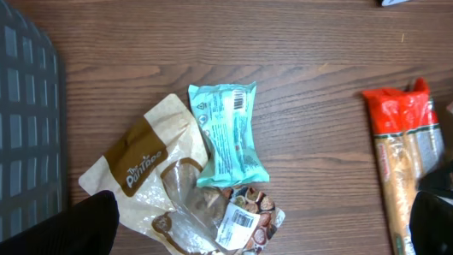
Estimate the camera's range to the teal packet at (221,103). Tell me briefly. -> From the lens, the teal packet at (221,103) is about 0.337 meters away.
How long is a straight line from the fingertips to the printed barcode at (243,220)? Tell me briefly. -> The printed barcode at (243,220) is located 0.233 meters from the end effector's fingertips.
Is the arm lined up on the teal packet at (221,103), give or take 0.04 meters? -> No
